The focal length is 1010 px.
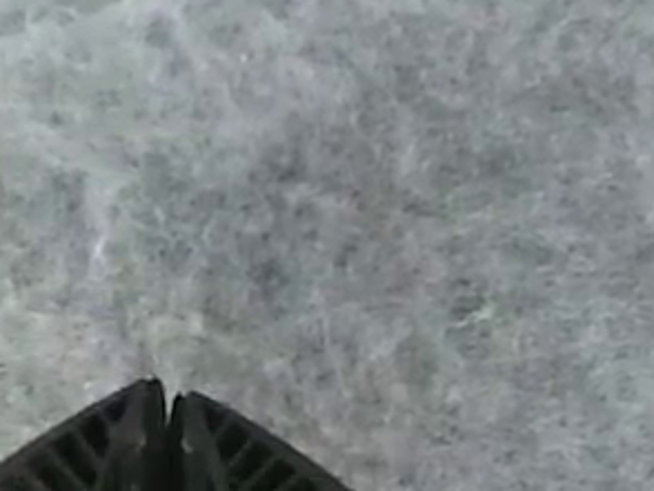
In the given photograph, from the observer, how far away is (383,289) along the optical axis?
0.142 m

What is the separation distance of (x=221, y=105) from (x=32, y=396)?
48 millimetres

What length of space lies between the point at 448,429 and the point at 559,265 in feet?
0.091

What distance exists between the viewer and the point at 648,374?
0.148m

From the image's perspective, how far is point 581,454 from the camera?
0.485ft

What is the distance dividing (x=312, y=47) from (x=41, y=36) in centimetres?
3.7

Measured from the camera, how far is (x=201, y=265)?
13.8 cm

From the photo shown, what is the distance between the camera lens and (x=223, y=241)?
0.452ft

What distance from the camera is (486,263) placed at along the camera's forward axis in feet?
0.472

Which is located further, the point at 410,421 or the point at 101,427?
the point at 410,421

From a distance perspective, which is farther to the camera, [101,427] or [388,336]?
[388,336]

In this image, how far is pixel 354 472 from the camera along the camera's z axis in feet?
0.474

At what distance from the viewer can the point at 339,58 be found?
138 mm

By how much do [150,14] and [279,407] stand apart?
5.7 centimetres

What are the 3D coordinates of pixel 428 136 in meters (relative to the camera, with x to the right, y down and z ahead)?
(0.014, -0.015, 0.141)

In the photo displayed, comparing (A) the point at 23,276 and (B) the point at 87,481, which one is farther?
(A) the point at 23,276

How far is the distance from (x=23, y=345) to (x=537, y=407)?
7.2 centimetres

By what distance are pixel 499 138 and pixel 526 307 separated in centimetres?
2.4

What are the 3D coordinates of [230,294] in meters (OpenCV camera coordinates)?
(-0.013, 0.007, 0.139)

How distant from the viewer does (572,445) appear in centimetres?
14.8

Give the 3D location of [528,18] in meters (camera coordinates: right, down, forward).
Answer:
(0.027, -0.031, 0.142)
